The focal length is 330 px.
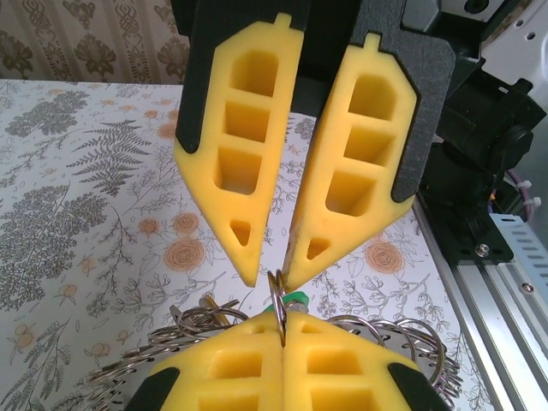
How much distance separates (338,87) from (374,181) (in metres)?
0.024

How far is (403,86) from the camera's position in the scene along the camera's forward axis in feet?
0.264

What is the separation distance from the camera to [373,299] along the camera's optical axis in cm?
31.0

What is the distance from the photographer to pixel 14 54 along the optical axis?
22.65 inches

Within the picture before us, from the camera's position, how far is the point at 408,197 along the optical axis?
0.266ft

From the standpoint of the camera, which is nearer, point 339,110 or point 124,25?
point 339,110

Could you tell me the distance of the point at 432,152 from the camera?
0.379 meters

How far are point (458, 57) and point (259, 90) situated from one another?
0.219 ft

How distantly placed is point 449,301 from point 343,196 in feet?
0.919

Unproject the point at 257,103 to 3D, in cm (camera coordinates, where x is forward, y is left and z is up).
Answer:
(8.0, 0.5, 2.5)

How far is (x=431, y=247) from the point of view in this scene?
0.357m

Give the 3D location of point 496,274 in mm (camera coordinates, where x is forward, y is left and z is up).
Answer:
(336, -223, -69)

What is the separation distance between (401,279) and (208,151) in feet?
0.967

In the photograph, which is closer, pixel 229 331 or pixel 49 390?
pixel 229 331

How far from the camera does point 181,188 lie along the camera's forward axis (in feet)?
1.298

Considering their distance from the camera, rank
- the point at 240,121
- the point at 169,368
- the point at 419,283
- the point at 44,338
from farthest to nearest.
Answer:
the point at 419,283 > the point at 44,338 > the point at 240,121 > the point at 169,368

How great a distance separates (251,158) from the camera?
8.2cm
